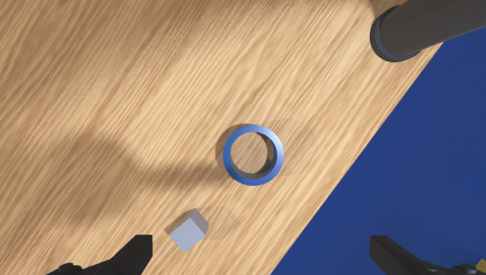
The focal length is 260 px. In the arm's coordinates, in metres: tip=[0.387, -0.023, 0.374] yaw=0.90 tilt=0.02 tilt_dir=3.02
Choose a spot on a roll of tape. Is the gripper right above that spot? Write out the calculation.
Roll of tape: at (259, 175)
Where the gripper would land: (247, 156)
Error right in the picture ≈ 0.020 m
Error up in the picture ≈ -0.027 m
Picture right, in the arm's axes = (cos(yaw), sin(yaw)) = (cos(0.90), sin(0.90)) = (0.622, 0.783)
Picture up, in the arm's axes = (-sin(yaw), cos(yaw)) = (-0.783, 0.622)
Move = error right × picture right + error up × picture up = 0.020 × (0.622, 0.783) + (-0.027) × (-0.783, 0.622) = (0.034, -0.001) m
Target = tip + move = (0.387, -0.023) + (0.034, -0.001) = (0.421, -0.024) m
Length of the move = √(0.034² + (-0.001)²) = 0.034 m
Lined up (within 0.02 m)? 0.034 ≥ 0.02, so no
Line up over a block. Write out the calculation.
Block: at (189, 230)
Where the gripper would land: (247, 156)
Error right in the picture ≈ -0.093 m
Error up in the picture ≈ -0.115 m
Picture right, in the arm's axes = (cos(yaw), sin(yaw)) = (cos(0.90), sin(0.90)) = (0.622, 0.783)
Picture up, in the arm's axes = (-sin(yaw), cos(yaw)) = (-0.783, 0.622)
Move = error right × picture right + error up × picture up = -0.093 × (0.622, 0.783) + (-0.115) × (-0.783, 0.622) = (0.032, -0.144) m
Target = tip + move = (0.387, -0.023) + (0.032, -0.144) = (0.419, -0.167) m
Length of the move = √(0.032² + (-0.144)²) = 0.148 m
Lined up already (within 0.02 m)? 0.148 ≥ 0.02, so no
